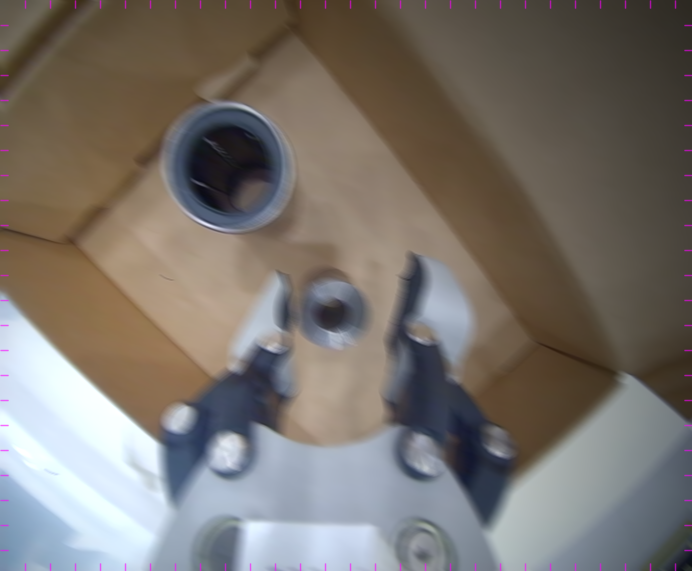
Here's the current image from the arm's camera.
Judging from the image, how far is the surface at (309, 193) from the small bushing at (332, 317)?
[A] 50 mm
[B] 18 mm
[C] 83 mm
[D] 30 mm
C
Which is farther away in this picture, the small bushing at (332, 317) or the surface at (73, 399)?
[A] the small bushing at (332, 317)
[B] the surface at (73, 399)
B
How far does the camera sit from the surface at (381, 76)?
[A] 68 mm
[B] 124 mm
B
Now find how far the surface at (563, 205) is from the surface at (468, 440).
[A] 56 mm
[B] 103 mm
B
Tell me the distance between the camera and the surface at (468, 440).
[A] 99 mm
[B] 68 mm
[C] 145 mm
B
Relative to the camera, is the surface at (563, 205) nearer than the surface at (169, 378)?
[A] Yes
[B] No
A
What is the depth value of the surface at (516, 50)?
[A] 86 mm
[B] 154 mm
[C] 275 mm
A
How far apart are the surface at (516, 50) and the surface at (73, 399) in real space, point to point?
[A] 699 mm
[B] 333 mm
B
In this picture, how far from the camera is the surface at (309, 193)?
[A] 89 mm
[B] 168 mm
B
